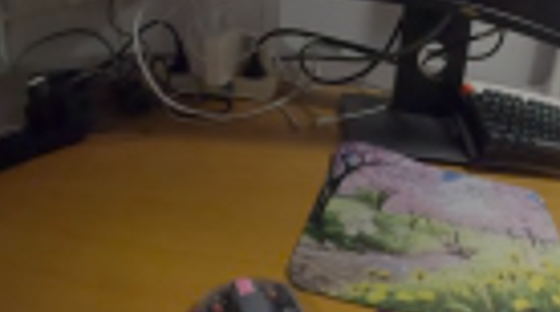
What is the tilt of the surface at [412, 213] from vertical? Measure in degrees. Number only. 89
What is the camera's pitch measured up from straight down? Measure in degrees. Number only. 60
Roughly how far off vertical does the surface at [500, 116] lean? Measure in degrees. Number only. 76
